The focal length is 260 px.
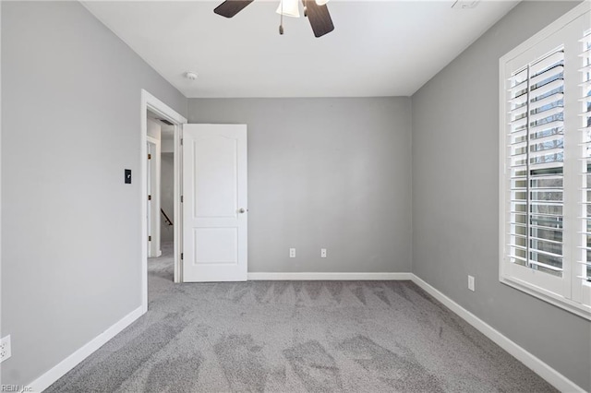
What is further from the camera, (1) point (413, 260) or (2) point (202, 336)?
(1) point (413, 260)

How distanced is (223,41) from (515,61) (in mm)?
2225

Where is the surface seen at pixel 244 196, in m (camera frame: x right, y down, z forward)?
(-0.67, 0.01, 3.43)

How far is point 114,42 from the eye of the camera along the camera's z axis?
2143 millimetres

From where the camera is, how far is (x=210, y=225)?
341cm

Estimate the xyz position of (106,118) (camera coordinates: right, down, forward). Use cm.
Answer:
(-148, -61, 207)

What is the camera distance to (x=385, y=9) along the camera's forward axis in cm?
185

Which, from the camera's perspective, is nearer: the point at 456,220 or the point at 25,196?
the point at 25,196

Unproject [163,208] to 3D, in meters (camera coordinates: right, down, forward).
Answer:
(-3.35, 0.32, 6.71)

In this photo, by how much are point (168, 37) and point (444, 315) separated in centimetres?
348

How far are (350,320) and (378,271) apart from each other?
1.32 meters

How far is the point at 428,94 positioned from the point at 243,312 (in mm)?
3152

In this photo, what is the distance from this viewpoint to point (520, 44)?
1.79 m

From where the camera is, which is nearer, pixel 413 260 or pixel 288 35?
pixel 288 35

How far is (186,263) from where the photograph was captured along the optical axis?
3.40 metres

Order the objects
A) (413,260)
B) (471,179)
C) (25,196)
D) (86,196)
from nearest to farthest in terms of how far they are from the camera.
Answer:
1. (25,196)
2. (86,196)
3. (471,179)
4. (413,260)

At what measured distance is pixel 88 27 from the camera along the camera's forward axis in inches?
74.2

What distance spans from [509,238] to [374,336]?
1.25 m

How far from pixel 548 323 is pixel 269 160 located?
3.02m

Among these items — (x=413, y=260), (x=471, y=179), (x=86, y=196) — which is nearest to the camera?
(x=86, y=196)

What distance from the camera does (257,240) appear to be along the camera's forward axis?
141 inches

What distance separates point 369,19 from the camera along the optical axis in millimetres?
1962

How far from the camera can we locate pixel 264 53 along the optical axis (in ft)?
7.96
